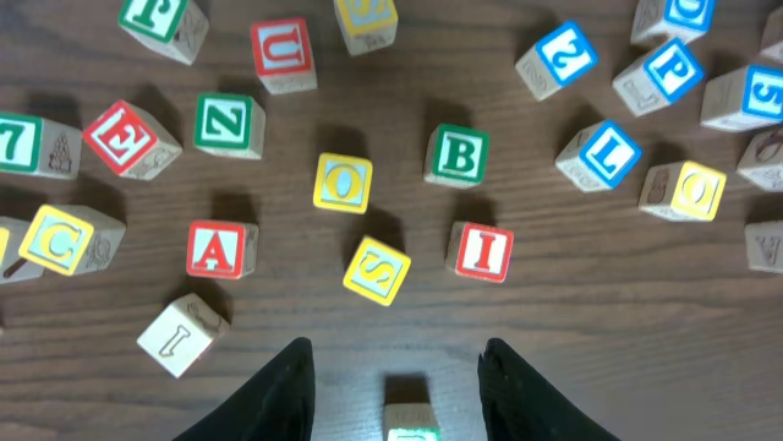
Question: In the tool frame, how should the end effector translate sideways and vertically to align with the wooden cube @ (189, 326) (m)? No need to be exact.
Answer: Go 0.11 meters to the left and 0.07 meters down.

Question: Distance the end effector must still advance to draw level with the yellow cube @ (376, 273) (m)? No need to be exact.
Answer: Approx. 0.11 meters.

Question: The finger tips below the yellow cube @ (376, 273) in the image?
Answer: Yes.

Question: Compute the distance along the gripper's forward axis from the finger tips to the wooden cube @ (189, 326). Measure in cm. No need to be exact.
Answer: About 9 centimeters.

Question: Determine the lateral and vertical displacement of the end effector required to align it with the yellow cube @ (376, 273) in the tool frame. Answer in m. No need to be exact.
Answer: The in-plane displacement from the gripper axis to the yellow cube @ (376, 273) amounts to 0.01 meters to the left and 0.05 meters down.

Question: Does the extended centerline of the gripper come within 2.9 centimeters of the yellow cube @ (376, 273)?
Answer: No

